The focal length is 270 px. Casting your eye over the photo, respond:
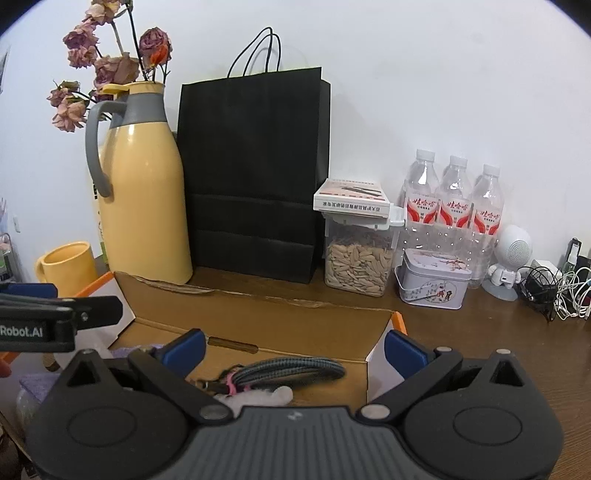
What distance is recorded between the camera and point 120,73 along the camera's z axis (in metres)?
0.28

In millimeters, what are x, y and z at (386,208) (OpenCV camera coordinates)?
(113, -73, 325)

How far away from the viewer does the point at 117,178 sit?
28.4 cm

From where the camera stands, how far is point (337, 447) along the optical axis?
4.5 cm

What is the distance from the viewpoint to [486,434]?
0.132 ft

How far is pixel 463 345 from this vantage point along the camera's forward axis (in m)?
0.30

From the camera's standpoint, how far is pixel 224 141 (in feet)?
1.28

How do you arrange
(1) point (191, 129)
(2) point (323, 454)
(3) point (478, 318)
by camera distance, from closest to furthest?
(2) point (323, 454), (3) point (478, 318), (1) point (191, 129)

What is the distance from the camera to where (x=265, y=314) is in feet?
0.87

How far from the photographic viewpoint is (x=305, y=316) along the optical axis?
10.19 inches

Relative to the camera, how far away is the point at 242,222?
1.402 ft

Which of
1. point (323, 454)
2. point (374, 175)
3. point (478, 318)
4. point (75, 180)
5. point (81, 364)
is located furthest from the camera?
point (75, 180)

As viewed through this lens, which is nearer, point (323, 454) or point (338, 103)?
point (323, 454)

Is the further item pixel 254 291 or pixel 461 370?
pixel 254 291

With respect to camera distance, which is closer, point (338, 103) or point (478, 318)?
point (478, 318)

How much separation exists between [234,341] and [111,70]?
446mm

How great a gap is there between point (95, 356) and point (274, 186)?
1.163ft

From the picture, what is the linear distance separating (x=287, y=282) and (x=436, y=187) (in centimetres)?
29.4

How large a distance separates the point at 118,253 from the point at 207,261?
17.0 centimetres

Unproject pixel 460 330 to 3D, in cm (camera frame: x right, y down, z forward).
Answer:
(22.9, 8.8, 32.5)

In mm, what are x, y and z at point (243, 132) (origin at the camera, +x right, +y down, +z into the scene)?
(-79, -204, 375)

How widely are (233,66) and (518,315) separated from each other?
0.69 metres

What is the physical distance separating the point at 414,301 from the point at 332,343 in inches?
7.16
